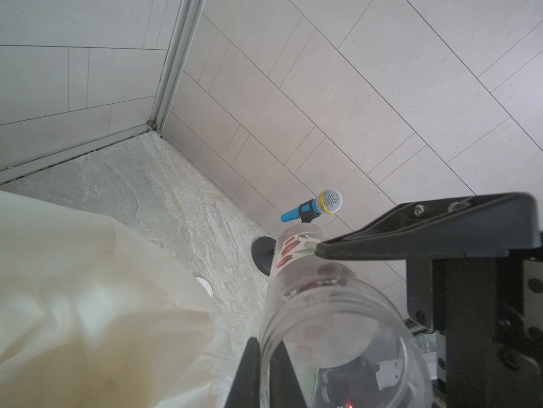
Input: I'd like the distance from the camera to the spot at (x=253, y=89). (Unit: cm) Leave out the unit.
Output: 58.5
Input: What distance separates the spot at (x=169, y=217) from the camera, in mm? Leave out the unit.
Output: 525
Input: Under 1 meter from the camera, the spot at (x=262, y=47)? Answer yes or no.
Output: yes
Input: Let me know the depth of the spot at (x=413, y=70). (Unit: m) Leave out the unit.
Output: 0.471
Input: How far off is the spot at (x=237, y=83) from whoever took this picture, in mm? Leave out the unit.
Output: 590
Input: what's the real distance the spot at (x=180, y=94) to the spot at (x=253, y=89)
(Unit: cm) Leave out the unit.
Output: 22.3
